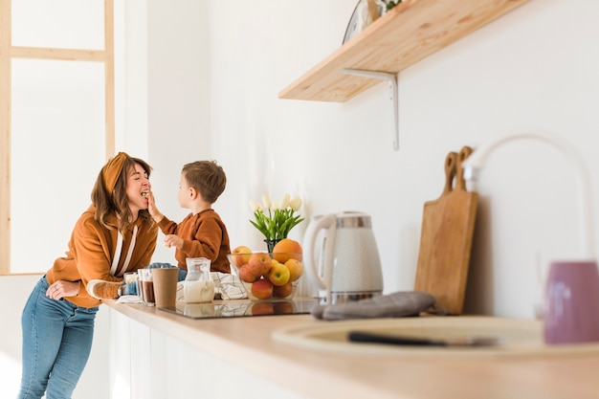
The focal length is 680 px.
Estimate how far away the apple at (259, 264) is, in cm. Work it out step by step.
Opposite edges: (259, 252), (259, 277)
Actual size ~ 6.4 cm
Apparent size = 277 - 252 = 25 px
Depth = focal length * actual size / apparent size = 680 * 6.4 / 25 = 174.1 cm
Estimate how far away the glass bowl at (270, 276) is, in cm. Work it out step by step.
Opposite edges: (233, 270), (304, 270)
Actual size ~ 18.9 cm
Apparent size = 304 - 233 = 71 px
Depth = focal length * actual size / apparent size = 680 * 18.9 / 71 = 181.0 cm
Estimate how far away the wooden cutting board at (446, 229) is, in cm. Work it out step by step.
Opposite edges: (464, 146), (440, 314)
Actual size ~ 32.4 cm
Apparent size = sqrt((464 - 440)**2 + (314 - 146)**2) = 170 px
Depth = focal length * actual size / apparent size = 680 * 32.4 / 170 = 129.6 cm
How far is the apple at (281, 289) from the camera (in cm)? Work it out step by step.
Opposite edges: (273, 290), (293, 290)
Actual size ~ 5.4 cm
Apparent size = 293 - 273 = 20 px
Depth = focal length * actual size / apparent size = 680 * 5.4 / 20 = 183.6 cm
